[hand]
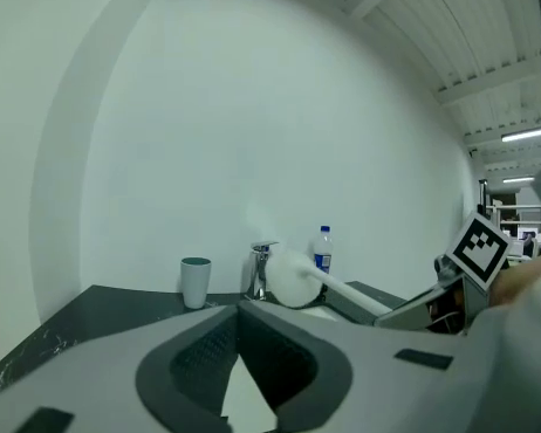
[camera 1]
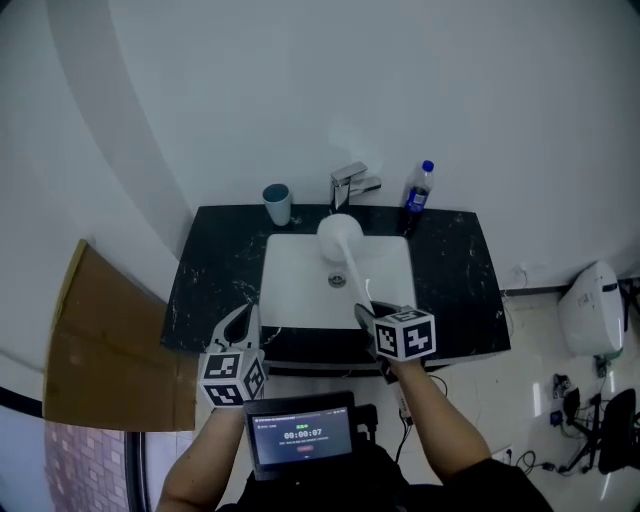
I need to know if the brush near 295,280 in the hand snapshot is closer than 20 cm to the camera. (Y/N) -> N
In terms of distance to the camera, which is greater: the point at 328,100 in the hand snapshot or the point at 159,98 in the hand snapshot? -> The point at 328,100 in the hand snapshot
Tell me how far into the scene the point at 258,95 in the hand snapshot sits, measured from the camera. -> 60.3 cm
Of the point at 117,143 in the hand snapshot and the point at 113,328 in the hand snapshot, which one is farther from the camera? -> The point at 117,143 in the hand snapshot
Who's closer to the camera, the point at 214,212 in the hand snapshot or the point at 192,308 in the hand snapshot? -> The point at 192,308 in the hand snapshot
